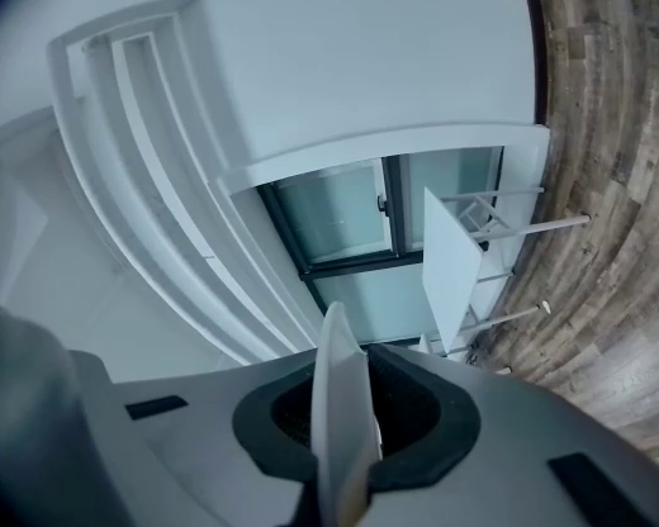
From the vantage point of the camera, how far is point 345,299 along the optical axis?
201.7 centimetres

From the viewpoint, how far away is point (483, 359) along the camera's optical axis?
1657 mm

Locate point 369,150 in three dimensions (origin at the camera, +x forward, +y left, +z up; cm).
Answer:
(74.6, -16.3, 49.9)

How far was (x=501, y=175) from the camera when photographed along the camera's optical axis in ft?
2.994

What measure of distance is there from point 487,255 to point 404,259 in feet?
2.584

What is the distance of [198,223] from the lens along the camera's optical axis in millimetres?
1000

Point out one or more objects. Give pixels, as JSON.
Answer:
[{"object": "plate", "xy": [340, 402]}]

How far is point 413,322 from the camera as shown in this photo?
224.9 cm

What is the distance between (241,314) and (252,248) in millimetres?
439

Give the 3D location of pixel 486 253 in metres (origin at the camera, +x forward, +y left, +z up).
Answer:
(1.354, -1.381, 0.074)

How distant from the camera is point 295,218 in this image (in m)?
1.401

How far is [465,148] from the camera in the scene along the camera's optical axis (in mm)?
917

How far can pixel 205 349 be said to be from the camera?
79.61 inches

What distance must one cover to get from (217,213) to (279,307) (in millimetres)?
920

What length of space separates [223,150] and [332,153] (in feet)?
1.814

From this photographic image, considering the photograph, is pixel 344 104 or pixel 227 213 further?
pixel 227 213

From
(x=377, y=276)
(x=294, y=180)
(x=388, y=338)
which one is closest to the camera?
(x=294, y=180)

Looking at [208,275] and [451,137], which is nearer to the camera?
[451,137]
